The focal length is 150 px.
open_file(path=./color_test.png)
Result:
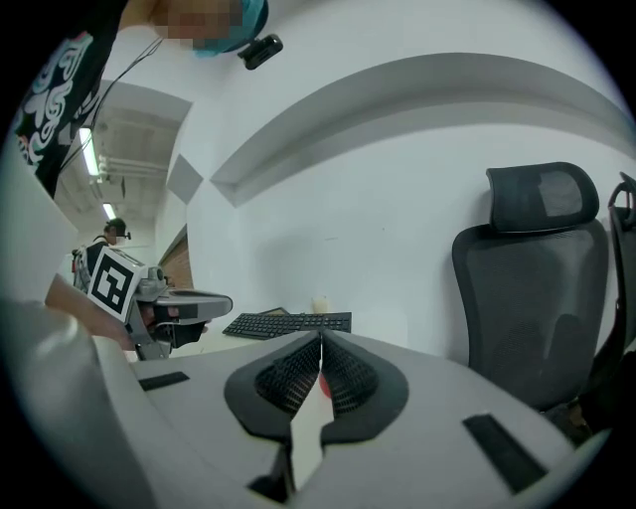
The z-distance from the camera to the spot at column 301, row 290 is 0.606 m.
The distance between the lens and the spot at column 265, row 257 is 0.701 m.
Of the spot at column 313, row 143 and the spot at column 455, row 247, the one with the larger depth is the spot at column 313, row 143.
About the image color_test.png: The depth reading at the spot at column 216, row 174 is 0.650 m.
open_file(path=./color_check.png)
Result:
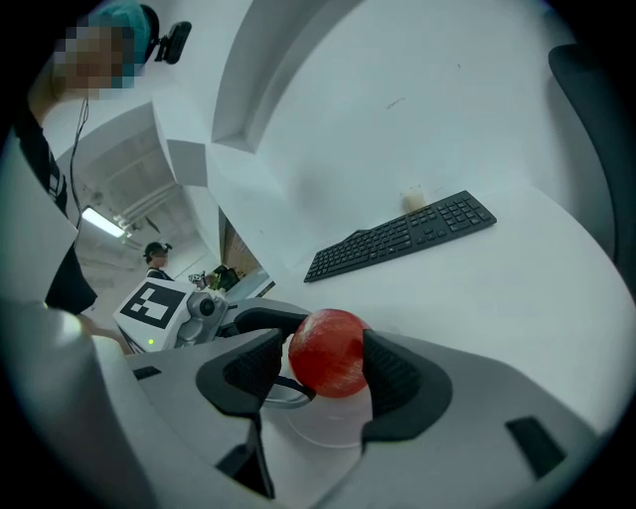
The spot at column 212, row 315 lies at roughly 0.135 m from the camera.
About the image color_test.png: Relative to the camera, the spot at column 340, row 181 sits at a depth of 0.485 m.
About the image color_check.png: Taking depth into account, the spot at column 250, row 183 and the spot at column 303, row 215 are 0.291 m apart.
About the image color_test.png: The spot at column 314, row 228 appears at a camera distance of 0.552 m.
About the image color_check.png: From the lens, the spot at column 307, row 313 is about 0.168 m away.
